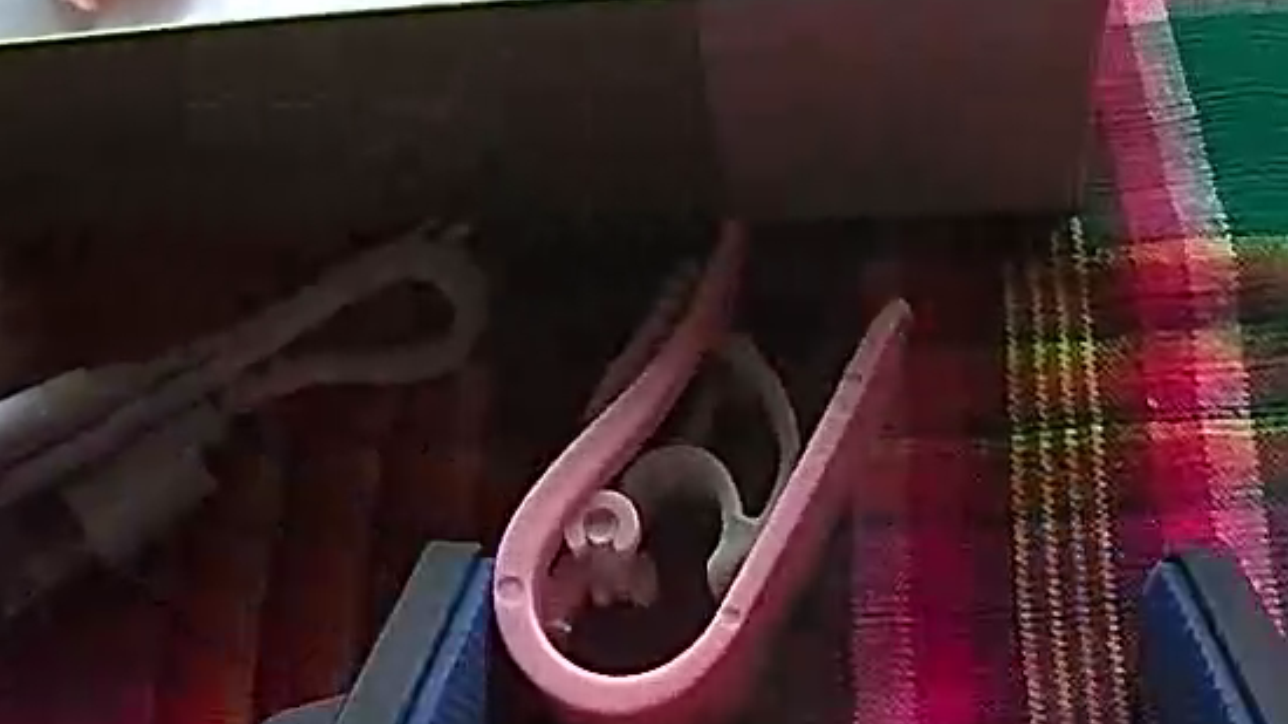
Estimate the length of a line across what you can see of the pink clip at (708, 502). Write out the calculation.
Real size ≈ 2.3 cm
Opposite edges: (579, 437), (815, 557)
Apparent size = sqrt((815 - 579)^2 + (557 - 437)^2) = 265 px
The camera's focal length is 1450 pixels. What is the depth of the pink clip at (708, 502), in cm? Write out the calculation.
Depth = focal length * real size / apparent size = 1450 * 2.3 / 265 = 12.6 cm
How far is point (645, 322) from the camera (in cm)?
14.7
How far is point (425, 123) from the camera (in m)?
0.138
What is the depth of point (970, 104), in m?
0.138
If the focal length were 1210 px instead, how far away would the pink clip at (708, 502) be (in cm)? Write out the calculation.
Depth = focal length * real size / apparent size = 1210 * 2.3 / 265 = 10.5 cm
